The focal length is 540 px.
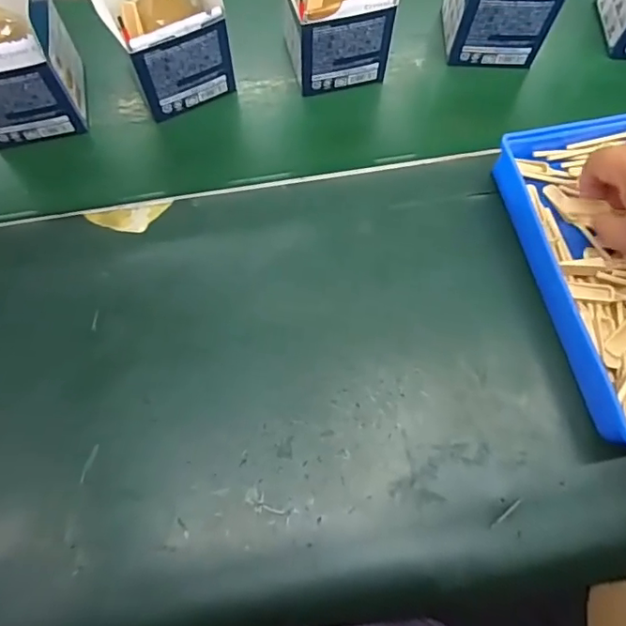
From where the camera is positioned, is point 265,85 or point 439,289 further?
point 265,85

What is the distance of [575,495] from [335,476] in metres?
0.158

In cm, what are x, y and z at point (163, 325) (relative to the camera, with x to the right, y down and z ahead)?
(-11.2, 0.5, 41.8)

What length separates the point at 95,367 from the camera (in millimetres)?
408

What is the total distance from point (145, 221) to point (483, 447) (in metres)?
0.303

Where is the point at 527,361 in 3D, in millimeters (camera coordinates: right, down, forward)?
(157, 31, 416)

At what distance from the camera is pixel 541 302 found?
1.390 ft

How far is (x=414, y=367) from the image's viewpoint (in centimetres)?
41.2

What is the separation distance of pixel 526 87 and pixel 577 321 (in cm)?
32.5

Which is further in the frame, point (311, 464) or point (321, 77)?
point (321, 77)

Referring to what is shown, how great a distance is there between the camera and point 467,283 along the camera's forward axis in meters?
0.429

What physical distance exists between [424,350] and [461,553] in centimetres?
12.5

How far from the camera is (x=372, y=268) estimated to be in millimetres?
427

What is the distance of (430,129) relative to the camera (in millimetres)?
564

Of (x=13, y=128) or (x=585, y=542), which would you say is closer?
(x=585, y=542)

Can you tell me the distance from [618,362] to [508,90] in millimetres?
295

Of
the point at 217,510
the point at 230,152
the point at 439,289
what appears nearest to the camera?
the point at 217,510

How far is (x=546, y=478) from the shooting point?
393 mm

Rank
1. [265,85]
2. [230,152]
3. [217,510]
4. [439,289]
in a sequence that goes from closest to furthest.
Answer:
[217,510], [439,289], [265,85], [230,152]

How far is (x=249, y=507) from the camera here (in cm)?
38.1

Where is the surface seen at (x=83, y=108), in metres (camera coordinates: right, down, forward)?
(-0.207, -0.185, 0.462)

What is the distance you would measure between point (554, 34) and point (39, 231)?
1.774 feet

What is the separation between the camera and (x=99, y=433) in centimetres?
39.6
